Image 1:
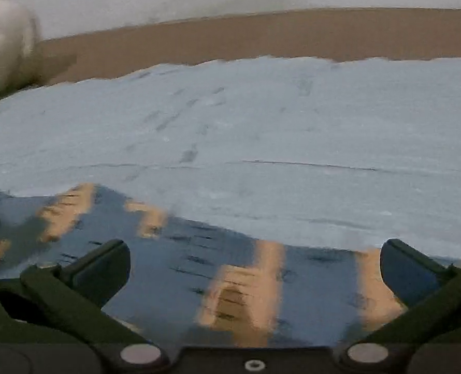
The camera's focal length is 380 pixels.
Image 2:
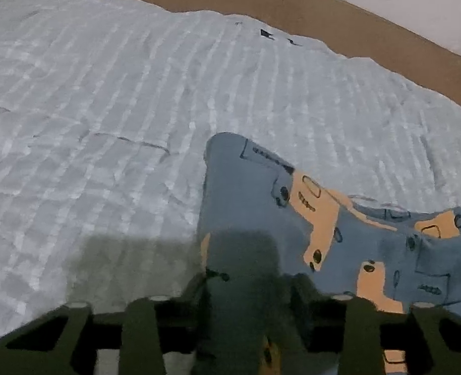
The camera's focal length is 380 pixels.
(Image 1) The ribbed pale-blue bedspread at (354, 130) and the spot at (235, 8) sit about 1150 millimetres from each other.
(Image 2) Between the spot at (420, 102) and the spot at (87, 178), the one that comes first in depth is the spot at (87, 178).
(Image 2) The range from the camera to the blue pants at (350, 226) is 223 millimetres.
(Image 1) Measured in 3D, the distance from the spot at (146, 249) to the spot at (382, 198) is 188 millimetres.
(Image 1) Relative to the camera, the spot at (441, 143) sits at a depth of 339 millimetres.
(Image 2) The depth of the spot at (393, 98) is 451 millimetres.
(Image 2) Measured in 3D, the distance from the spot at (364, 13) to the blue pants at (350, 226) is 1134 millimetres.
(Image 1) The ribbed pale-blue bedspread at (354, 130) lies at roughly 382 millimetres from the camera.
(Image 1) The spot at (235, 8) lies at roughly 1350 millimetres from the camera.
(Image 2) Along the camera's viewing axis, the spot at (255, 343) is 134 millimetres out.
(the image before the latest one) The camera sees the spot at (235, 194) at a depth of 334 millimetres.
